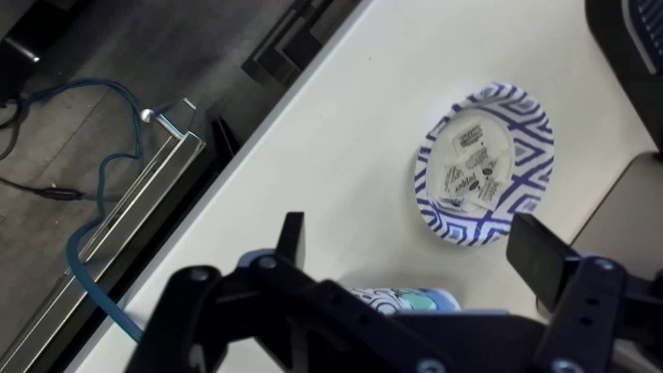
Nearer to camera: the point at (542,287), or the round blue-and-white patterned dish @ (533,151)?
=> the point at (542,287)
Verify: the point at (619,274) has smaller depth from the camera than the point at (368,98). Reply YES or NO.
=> YES
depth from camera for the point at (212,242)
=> about 30.9 cm
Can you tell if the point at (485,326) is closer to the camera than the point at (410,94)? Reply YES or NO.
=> YES
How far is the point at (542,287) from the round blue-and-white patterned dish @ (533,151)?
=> about 26.3 cm
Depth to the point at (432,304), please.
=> about 33.5 cm
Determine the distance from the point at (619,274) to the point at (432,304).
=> about 23.7 cm
